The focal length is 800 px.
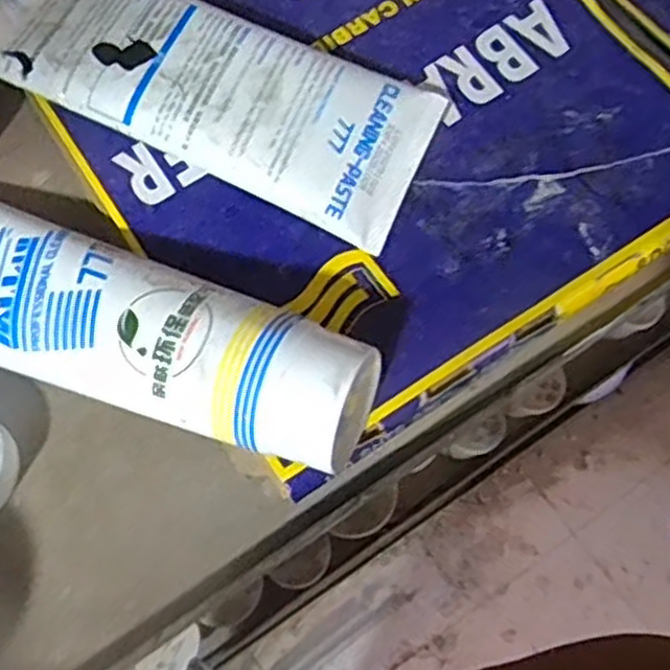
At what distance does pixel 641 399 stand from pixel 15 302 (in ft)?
4.897

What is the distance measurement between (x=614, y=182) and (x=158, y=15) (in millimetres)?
201

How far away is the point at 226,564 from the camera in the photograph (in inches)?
12.06

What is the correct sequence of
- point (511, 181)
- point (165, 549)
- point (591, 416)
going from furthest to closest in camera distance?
1. point (591, 416)
2. point (511, 181)
3. point (165, 549)

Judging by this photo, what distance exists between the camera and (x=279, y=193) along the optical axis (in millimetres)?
323

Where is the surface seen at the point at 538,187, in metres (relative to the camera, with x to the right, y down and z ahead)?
(0.083, -0.061, 0.336)

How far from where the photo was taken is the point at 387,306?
1.047ft

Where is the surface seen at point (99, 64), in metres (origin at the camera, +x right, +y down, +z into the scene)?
(-0.095, -0.109, 0.316)

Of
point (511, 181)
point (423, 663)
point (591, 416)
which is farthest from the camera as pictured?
point (591, 416)

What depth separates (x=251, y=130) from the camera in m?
0.317

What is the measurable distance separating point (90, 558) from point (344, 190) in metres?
0.173

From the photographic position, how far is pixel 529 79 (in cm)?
35.0

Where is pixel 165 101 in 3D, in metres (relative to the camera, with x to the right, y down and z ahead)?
(-0.068, -0.093, 0.315)

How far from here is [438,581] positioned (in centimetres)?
147.1

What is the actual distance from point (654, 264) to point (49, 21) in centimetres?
26.7

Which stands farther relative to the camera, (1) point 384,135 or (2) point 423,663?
(2) point 423,663

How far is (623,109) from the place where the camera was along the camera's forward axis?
341mm

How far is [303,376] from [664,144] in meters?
0.190

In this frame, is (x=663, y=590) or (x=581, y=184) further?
(x=663, y=590)

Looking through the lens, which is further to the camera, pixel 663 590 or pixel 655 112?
pixel 663 590

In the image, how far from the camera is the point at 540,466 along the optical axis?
1569 mm

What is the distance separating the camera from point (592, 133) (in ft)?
1.118

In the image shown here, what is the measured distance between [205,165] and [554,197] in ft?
0.471
